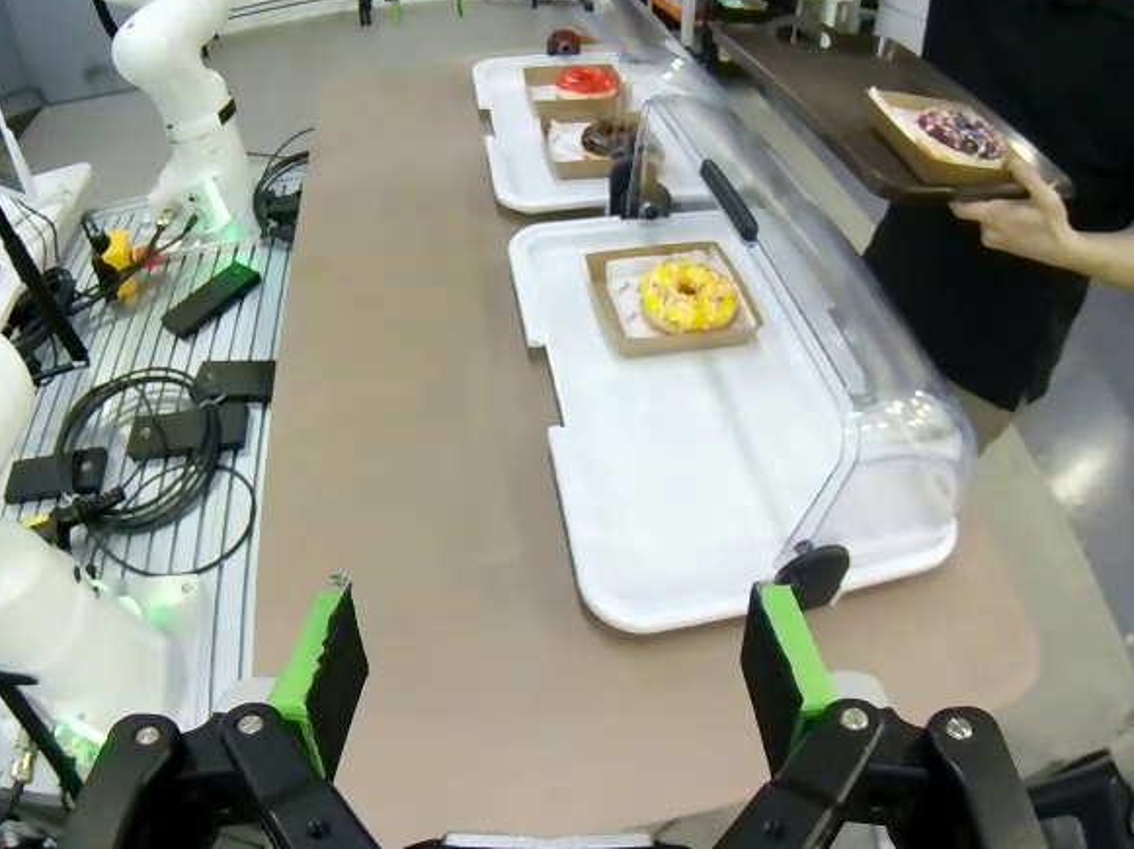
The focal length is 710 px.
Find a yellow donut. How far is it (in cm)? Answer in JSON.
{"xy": [686, 293], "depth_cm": 66.4}
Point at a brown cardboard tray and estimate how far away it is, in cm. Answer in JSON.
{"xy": [629, 346], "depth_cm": 63.2}
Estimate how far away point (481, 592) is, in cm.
49.7
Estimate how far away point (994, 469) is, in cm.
158.3
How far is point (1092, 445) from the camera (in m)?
1.604
